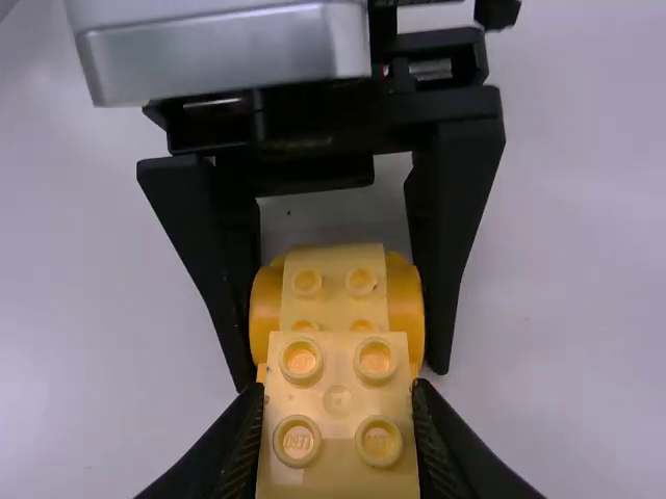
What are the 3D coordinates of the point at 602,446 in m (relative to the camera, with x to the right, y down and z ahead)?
(0.086, 0.062, 0.130)

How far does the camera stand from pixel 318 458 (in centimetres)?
7.9

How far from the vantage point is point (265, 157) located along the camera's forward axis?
0.408 ft

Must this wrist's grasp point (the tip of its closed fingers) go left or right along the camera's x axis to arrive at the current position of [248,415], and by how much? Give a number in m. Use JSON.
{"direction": "left", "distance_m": 0.017}

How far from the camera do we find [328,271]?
0.376 feet

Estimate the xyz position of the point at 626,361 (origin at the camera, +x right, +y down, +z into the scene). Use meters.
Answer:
(0.104, 0.038, 0.143)

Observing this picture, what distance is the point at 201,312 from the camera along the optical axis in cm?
16.5

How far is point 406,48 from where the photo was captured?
0.359 feet

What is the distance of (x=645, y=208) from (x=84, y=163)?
27.4cm

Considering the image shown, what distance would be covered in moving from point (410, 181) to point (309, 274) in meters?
0.056

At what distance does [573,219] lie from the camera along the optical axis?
17.5cm

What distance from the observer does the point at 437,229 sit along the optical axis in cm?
11.6

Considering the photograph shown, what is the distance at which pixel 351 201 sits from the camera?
7.45 inches

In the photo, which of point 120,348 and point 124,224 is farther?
point 124,224

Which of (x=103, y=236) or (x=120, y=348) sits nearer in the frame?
(x=120, y=348)

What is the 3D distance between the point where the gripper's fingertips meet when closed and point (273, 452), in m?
0.020

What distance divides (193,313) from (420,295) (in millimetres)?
95

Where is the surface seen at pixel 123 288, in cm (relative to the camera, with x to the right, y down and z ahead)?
(-9.0, 1.5, 17.4)

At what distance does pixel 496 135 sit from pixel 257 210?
0.093 m

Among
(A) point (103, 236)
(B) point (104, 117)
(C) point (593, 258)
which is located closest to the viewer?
(C) point (593, 258)

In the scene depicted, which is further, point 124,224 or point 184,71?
point 124,224

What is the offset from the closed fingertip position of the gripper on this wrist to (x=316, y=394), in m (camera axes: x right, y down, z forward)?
(-0.004, -0.005, -0.008)

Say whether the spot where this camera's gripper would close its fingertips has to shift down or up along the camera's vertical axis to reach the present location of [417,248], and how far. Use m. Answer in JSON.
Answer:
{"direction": "up", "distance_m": 0.037}

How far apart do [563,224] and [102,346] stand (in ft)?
0.647

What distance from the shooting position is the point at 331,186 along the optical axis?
14.9cm

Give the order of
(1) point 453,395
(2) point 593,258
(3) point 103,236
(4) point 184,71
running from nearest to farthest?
(4) point 184,71
(1) point 453,395
(2) point 593,258
(3) point 103,236

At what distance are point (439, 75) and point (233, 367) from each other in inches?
4.29
